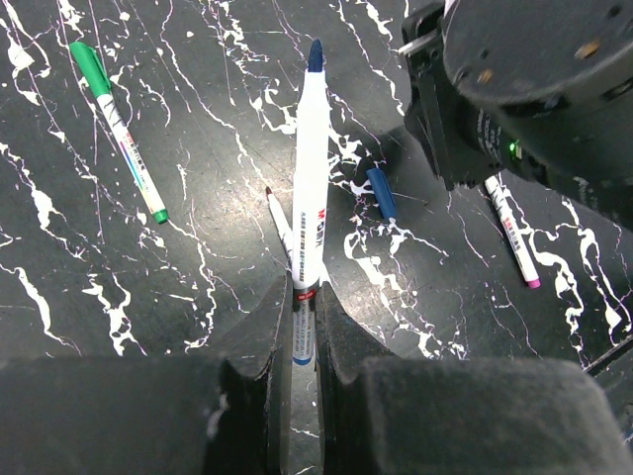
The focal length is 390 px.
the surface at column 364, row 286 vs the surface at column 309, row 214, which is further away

The surface at column 364, row 286.

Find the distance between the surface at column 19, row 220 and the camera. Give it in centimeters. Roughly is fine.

27 cm.

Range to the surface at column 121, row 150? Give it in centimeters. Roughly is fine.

28 cm.

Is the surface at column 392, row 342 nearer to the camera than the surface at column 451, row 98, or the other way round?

The surface at column 451, row 98.

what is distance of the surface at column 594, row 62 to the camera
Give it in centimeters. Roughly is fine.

7 cm.

